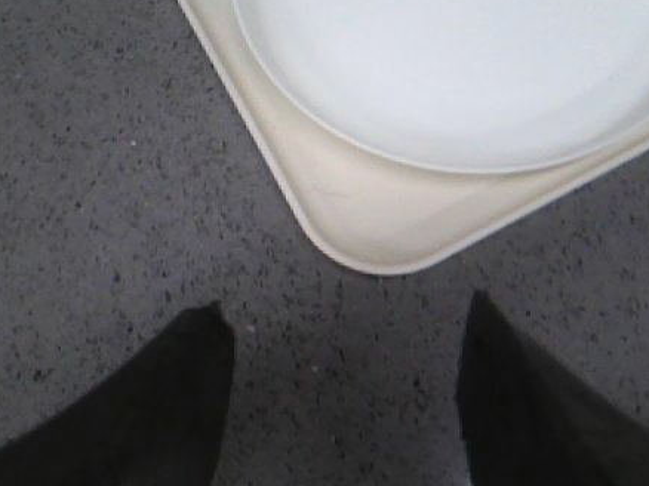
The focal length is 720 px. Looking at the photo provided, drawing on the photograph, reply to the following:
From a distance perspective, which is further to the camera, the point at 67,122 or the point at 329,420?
the point at 67,122

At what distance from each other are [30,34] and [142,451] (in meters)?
0.254

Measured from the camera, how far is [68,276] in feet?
0.868

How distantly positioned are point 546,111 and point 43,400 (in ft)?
0.668

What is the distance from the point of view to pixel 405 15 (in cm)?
28.2

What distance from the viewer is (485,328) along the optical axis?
0.379ft

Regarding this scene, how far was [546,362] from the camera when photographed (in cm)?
10.0

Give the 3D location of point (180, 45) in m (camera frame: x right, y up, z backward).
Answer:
(-0.058, 0.079, -0.289)

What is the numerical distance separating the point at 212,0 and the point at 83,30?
5.4 centimetres

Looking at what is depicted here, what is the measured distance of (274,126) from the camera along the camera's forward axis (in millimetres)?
272

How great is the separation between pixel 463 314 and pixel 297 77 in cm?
10.7

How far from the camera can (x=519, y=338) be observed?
10.7cm

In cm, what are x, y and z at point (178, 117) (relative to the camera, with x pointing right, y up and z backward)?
(-5.6, 4.8, -28.0)

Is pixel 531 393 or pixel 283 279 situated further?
pixel 283 279

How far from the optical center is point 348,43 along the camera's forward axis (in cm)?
28.1

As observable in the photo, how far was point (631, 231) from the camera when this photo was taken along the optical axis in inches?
9.93

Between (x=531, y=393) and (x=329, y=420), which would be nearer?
(x=531, y=393)

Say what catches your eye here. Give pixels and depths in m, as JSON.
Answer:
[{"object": "plate", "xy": [480, 5], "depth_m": 0.280}]
